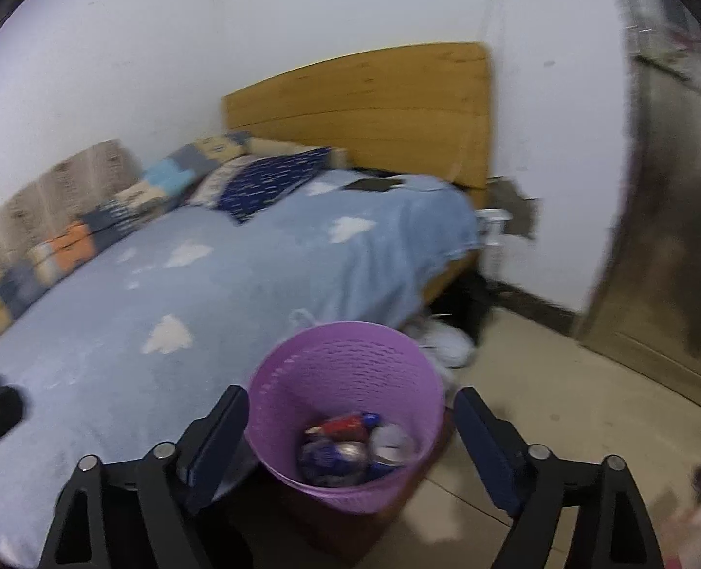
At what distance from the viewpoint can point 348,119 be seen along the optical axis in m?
0.82

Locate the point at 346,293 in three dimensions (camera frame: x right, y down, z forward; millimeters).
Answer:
(-6, 13, 452)

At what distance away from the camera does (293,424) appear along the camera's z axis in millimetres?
382

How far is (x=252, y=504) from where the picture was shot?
1.498 ft

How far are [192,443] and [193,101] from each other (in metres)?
1.61

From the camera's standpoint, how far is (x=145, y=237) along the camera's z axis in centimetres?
79.1

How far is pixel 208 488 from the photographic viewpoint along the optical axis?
6.5 cm

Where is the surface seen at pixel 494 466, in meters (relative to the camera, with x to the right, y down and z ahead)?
(0.043, 0.053, 0.069)

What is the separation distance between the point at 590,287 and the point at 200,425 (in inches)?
34.91

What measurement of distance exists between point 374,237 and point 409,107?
1.426 ft

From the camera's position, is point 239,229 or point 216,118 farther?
point 216,118

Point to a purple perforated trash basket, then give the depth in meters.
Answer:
[347,409], 0.448 meters

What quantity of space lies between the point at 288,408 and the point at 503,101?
78.5cm

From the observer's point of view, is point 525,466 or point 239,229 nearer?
point 525,466

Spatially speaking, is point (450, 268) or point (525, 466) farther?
point (450, 268)

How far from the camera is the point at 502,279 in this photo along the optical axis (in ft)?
2.68

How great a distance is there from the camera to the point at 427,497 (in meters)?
0.45

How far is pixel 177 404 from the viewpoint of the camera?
303 millimetres
